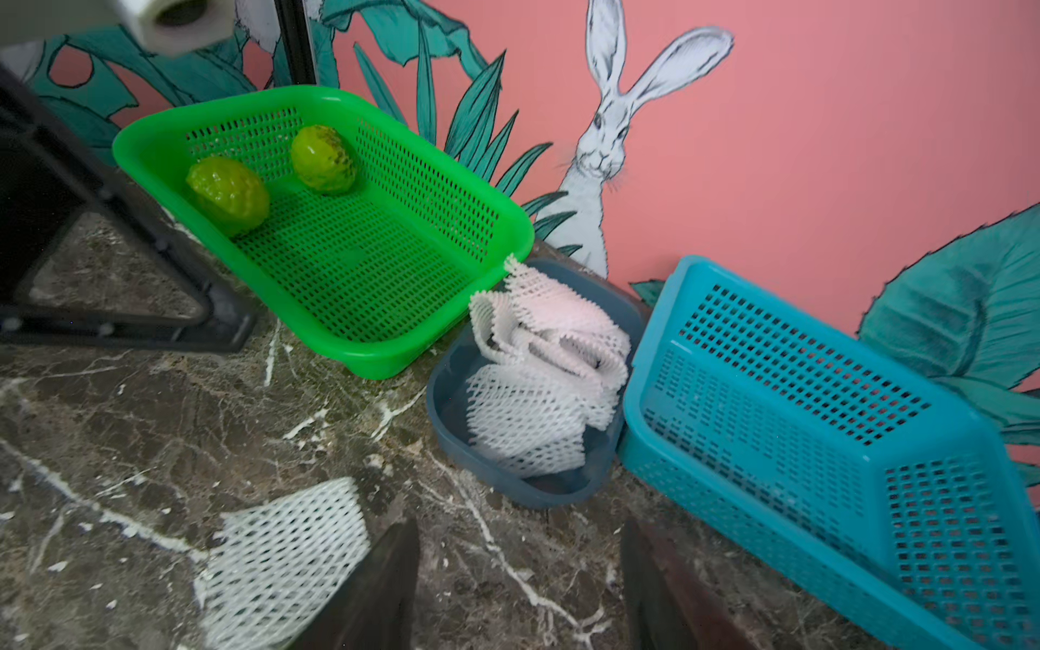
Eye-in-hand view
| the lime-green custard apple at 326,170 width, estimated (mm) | 67 |
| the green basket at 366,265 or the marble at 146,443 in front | marble |
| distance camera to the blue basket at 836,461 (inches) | 17.1 |
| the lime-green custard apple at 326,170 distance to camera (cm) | 45.4 |
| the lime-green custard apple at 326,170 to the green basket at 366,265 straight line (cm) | 12.7 |
